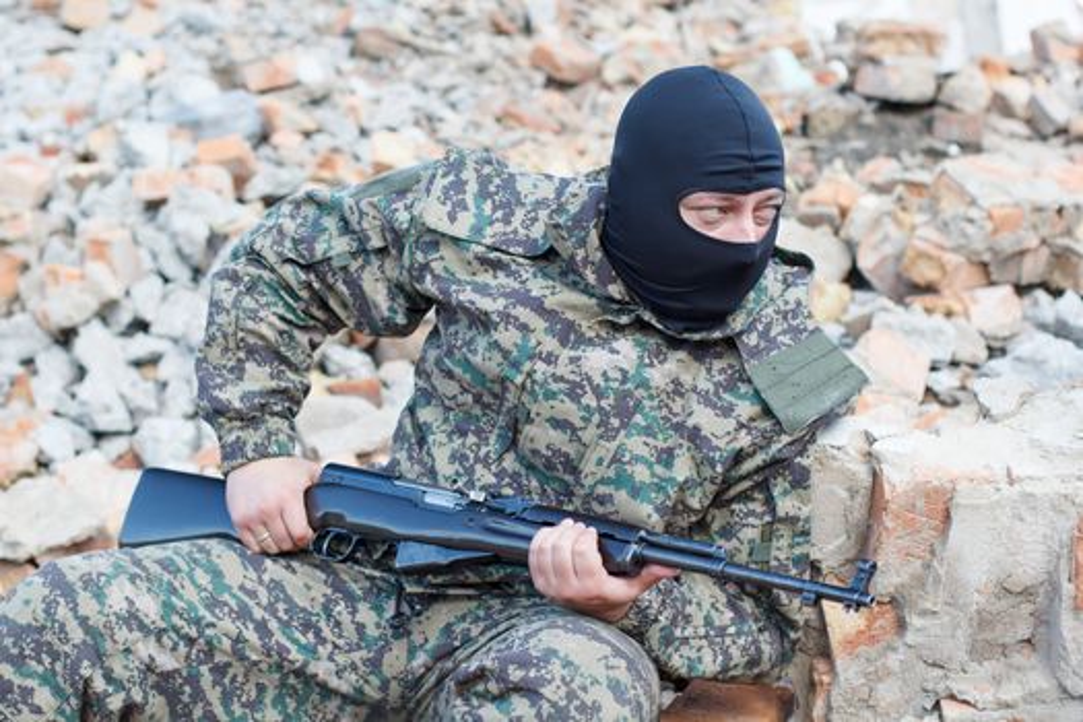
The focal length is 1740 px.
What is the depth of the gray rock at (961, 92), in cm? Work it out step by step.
Edges: (937, 96), (992, 96)
True span ≈ 23.0 cm
Apparent span = 992 - 937 = 55 px
Depth = focal length · true span / apparent span = 1740 · 23.0 / 55 = 727.6 cm
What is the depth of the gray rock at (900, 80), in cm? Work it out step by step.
Edges: (852, 82), (937, 82)
True span ≈ 35.8 cm
Apparent span = 937 - 852 = 85 px
Depth = focal length · true span / apparent span = 1740 · 35.8 / 85 = 732.8 cm
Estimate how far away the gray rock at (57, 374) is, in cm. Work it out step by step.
Edges: (54, 344), (54, 412)
True span ≈ 20.5 cm
Apparent span = 412 - 344 = 68 px
Depth = focal length · true span / apparent span = 1740 · 20.5 / 68 = 524.6 cm
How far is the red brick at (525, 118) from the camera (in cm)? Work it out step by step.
Edges: (499, 110), (559, 130)
True span ≈ 26.9 cm
Apparent span = √((559 - 499)² + (130 - 110)²) = 63 px
Depth = focal length · true span / apparent span = 1740 · 26.9 / 63 = 743.0 cm
